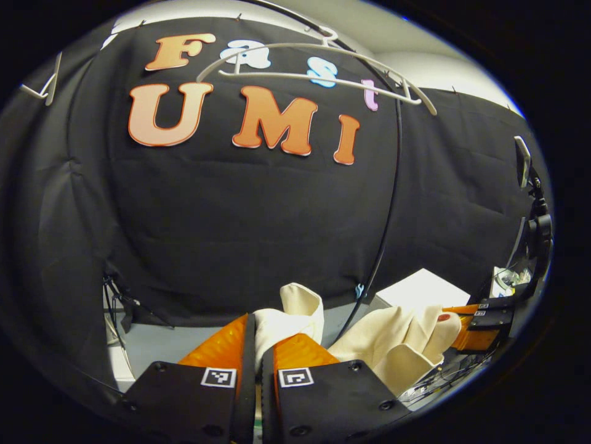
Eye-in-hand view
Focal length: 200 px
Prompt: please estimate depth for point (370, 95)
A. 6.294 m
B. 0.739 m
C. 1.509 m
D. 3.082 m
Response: B.

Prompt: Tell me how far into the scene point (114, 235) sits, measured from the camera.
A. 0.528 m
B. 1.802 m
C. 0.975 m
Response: A.

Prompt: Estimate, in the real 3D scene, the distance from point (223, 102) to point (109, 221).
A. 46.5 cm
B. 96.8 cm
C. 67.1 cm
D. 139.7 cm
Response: C.

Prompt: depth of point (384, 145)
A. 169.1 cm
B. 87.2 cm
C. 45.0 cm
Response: B.

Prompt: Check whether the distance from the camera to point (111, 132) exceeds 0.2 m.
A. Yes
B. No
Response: A.

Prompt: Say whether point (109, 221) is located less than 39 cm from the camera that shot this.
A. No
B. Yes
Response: A.

